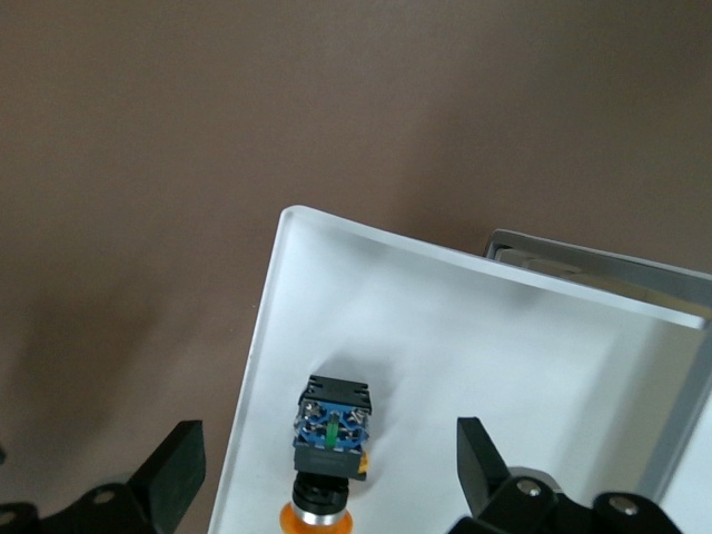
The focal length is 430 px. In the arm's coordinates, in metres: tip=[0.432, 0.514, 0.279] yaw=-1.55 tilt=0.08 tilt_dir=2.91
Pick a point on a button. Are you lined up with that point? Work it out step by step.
Button: at (332, 446)
Going straight down, the gripper lands at: (339, 354)
Gap right in the image ≈ -0.003 m
Gap up in the image ≈ -0.034 m
Image right, in the arm's axes = (cos(yaw), sin(yaw)) = (cos(-1.55), sin(-1.55)) = (0.021, -1.000)
Image up, in the arm's axes = (-sin(yaw), cos(yaw)) = (1.000, 0.021)
Move = gap right * image right + gap up * image up = -0.003 * (0.021, -1.000) + (-0.034) * (1.000, 0.021) = (-0.034, 0.002) m
Goal = tip + move = (0.432, 0.514) + (-0.034, 0.002) = (0.398, 0.516) m
Length of the move = sqrt((-0.034)^2 + 0.002^2) = 0.034 m
Lined up (within 0.02 m)? 0.034 >= 0.02, so no
